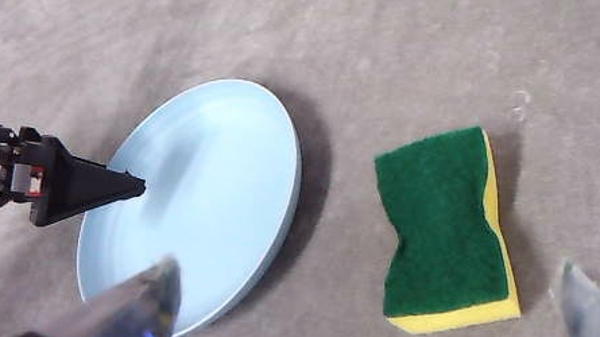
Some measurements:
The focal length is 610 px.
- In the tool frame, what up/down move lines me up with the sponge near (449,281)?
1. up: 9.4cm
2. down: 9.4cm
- 2
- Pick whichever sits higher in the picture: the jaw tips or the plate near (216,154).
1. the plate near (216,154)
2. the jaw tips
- 1
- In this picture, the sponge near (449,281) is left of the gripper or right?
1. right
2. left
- 1
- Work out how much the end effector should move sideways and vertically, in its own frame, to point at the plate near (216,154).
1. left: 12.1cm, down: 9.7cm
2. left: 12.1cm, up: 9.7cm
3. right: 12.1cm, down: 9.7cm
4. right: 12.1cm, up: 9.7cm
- 1
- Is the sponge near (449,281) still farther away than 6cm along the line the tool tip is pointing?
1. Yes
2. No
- 1
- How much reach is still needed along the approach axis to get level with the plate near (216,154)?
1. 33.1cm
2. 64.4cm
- 1
